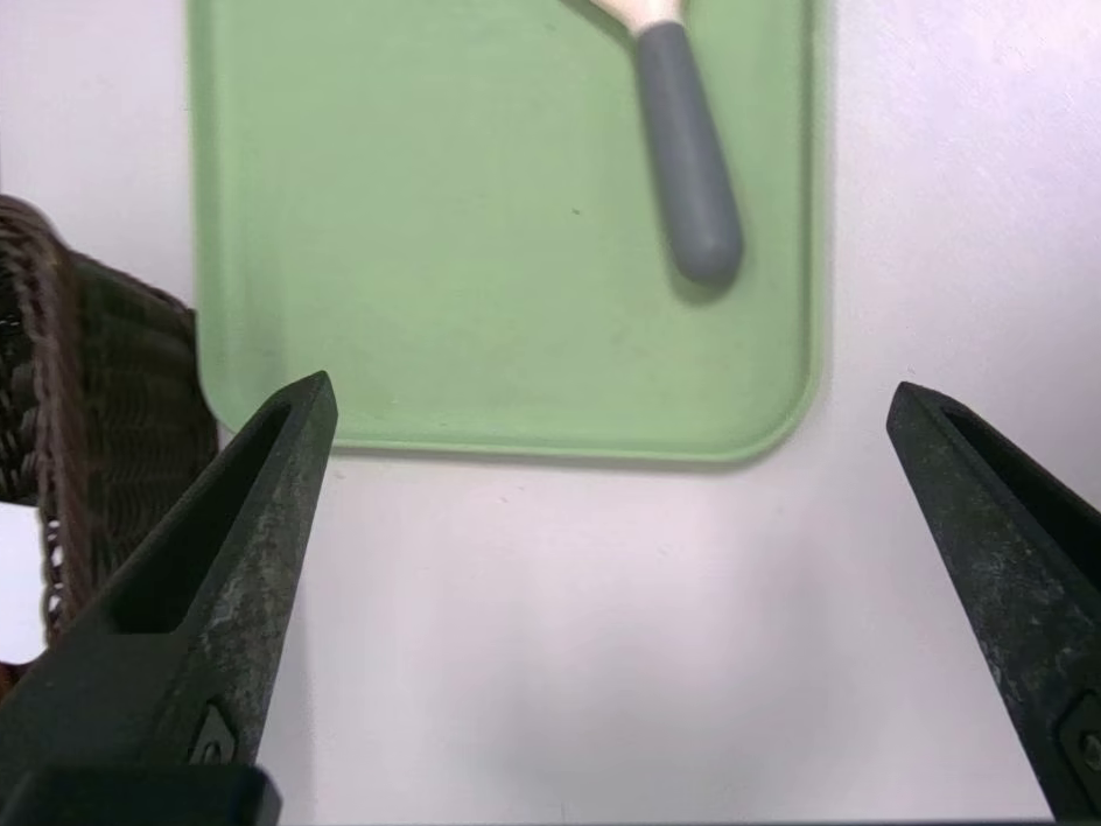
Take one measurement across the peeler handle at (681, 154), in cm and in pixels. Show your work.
Physical size ≈ 2.2 cm
Opposite edges: (652, 161), (720, 146)
Size in pixels = √((720 − 652)² + (161 − 146)²) = 70 px
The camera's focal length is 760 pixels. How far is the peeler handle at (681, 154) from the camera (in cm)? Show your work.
Depth = focal length × physical size ÷ size in pixels = 760 × 2.2 ÷ 70 = 23.9 cm
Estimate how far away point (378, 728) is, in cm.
33.8
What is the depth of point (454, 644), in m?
0.317
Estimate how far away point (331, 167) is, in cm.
32.0
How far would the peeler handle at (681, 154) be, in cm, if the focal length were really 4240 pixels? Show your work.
Depth = focal length × physical size ÷ size in pixels = 4240 × 2.2 ÷ 70 = 133.3 cm
